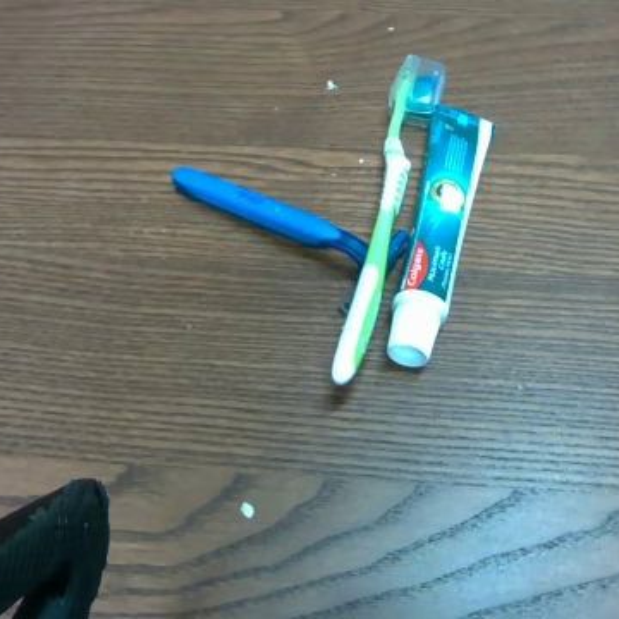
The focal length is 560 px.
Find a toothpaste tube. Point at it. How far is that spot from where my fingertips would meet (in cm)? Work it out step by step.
Where the fingertips would meet: at (382, 509), depth ≈ 9.5 cm
Toothpaste tube: at (459, 138), depth ≈ 25.8 cm
Ahead = object depth − fingertip depth = 25.8 − 9.5 = 16.3 cm
Right of the fingertips ≈ 3.4 cm
Down from the fingertips ≈ -11.4 cm
Distance = √(ahead² + right² + down²) = √(16.3² + 3.4² + (-11.4)²) = 20.2 cm
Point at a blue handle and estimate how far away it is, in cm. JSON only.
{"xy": [226, 196], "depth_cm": 24.2}
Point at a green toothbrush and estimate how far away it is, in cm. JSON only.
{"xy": [422, 76], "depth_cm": 29.2}
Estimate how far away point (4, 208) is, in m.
0.255
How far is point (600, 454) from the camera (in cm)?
19.5
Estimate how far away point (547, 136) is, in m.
0.282
